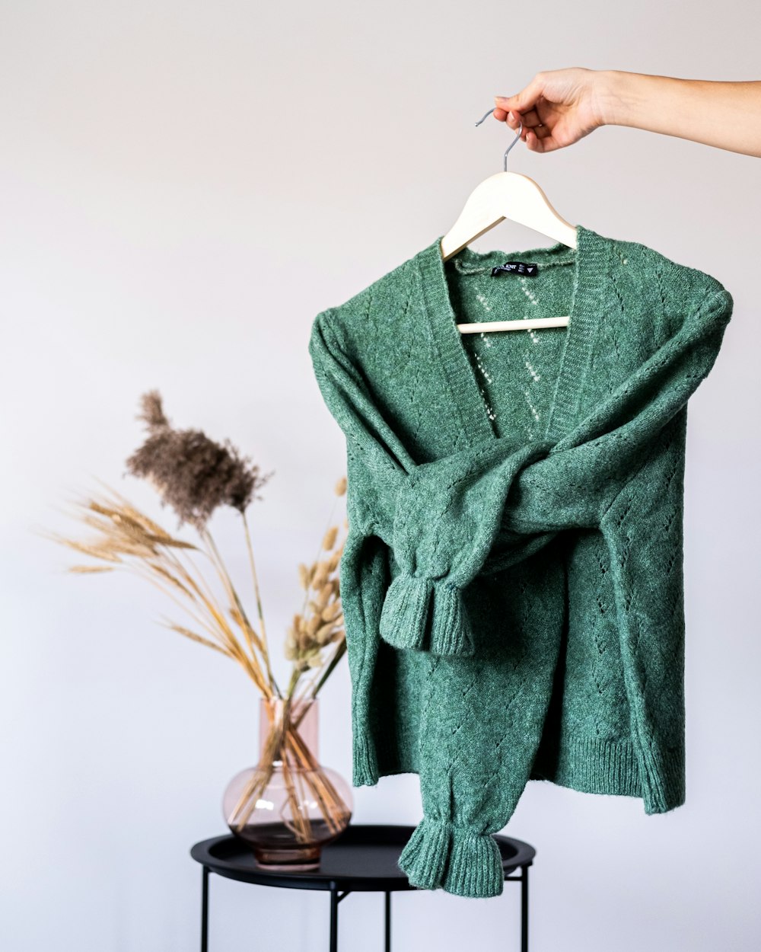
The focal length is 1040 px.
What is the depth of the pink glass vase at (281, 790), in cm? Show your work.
Endpoints: (302, 725), (240, 838)
Physical size ≈ 22.5 cm
Size in pixels = √((302 - 240)² + (838 - 725)²) = 129 px
Distance from the camera = focal length × physical size / size in pixels = 1040 × 22.5 / 129 = 181.4 cm
